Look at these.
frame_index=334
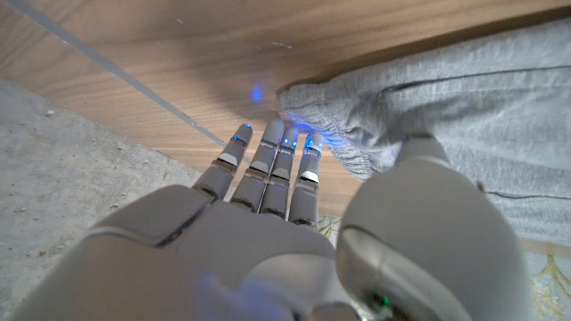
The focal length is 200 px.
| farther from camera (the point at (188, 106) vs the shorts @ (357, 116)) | The point at (188, 106). |
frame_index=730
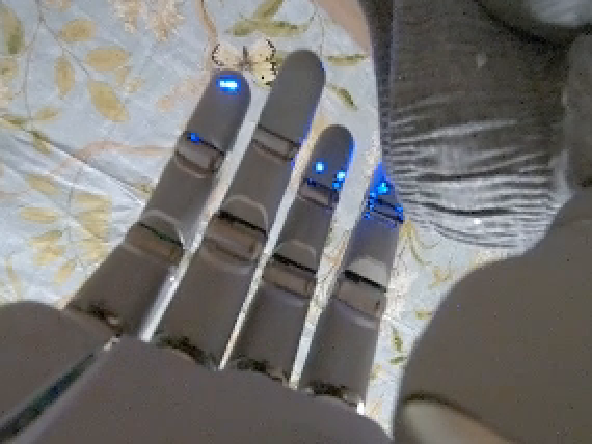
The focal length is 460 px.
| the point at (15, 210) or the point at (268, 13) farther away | The point at (268, 13). |
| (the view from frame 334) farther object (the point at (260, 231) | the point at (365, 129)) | The point at (365, 129). |
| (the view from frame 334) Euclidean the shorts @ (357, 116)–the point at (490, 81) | 5.4 cm. |
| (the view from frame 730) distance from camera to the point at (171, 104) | 45.6 cm. |
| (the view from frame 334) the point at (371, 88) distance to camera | 9.9 cm. |
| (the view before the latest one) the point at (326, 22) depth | 9.4 cm. |
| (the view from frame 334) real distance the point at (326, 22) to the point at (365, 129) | 5.7 cm. |
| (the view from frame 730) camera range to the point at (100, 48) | 41.2 cm. |
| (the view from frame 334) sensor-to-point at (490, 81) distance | 8.0 cm. |
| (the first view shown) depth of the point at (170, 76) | 15.9 cm. |
